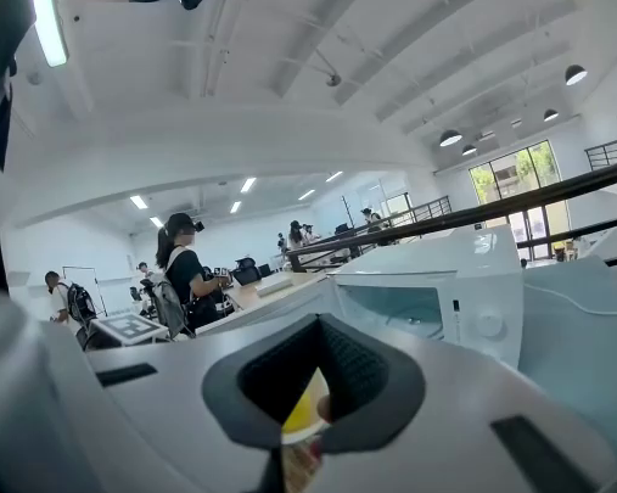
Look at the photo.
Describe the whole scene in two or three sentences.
A wide-angle view from behind a dark gripper shows a white appliance with an open compartment and a round knob on a work surface. Beyond it, several people, some wearing backpacks, stand around a large white room with strip lights and hanging lamps. Tall windows on the right look out on greenery, and dark railings cross the view.
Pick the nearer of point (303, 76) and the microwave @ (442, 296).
microwave @ (442, 296)
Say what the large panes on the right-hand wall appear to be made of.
Glass
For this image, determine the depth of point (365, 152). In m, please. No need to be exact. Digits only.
3.6
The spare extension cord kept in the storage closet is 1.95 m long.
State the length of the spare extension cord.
1.95 m
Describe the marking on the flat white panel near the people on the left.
A blocky dark pattern on white
